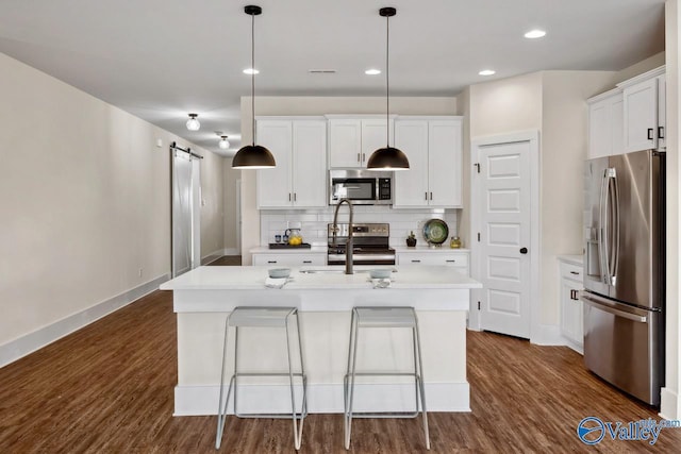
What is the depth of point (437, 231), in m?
6.023
